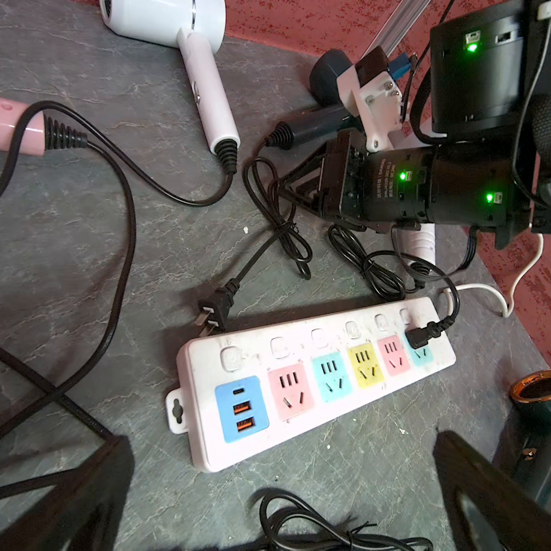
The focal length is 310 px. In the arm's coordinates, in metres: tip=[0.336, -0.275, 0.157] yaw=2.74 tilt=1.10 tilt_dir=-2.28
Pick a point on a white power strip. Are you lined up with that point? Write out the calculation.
White power strip: at (269, 381)
Where the gripper would land if it went straight down: (173, 462)
Gap right in the picture ≈ 0.054 m
Gap up in the picture ≈ 0.048 m
Picture right, in the arm's axes = (cos(yaw), sin(yaw)) = (cos(2.74), sin(2.74)) = (-0.920, 0.391)
Picture up, in the arm's axes = (-sin(yaw), cos(yaw)) = (-0.391, -0.920)
Move = gap right × picture right + gap up × picture up = 0.054 × (-0.920, 0.391) + 0.048 × (-0.391, -0.920) = (-0.068, -0.023) m
New position = tip + move = (0.336, -0.275) + (-0.068, -0.023) = (0.268, -0.298) m
Distance to move = √((-0.068)² + (-0.023)²) = 0.072 m
Lined up (within 0.02 m)? 0.072 ≥ 0.02, so no
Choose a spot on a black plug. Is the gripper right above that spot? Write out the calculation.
Black plug: at (214, 306)
Where the gripper would land if it went straight down: (173, 462)
Gap right in the picture ≈ 0.011 m
Gap up in the picture ≈ 0.101 m
Picture right, in the arm's axes = (cos(yaw), sin(yaw)) = (cos(2.74), sin(2.74)) = (-0.920, 0.391)
Picture up, in the arm's axes = (-sin(yaw), cos(yaw)) = (-0.391, -0.920)
Move = gap right × picture right + gap up × picture up = 0.011 × (-0.920, 0.391) + 0.101 × (-0.391, -0.920) = (-0.050, -0.089) m
New position = tip + move = (0.336, -0.275) + (-0.050, -0.089) = (0.286, -0.364) m
Distance to move = √((-0.050)² + (-0.089)²) = 0.102 m
Lined up (within 0.02 m)? 0.102 ≥ 0.02, so no
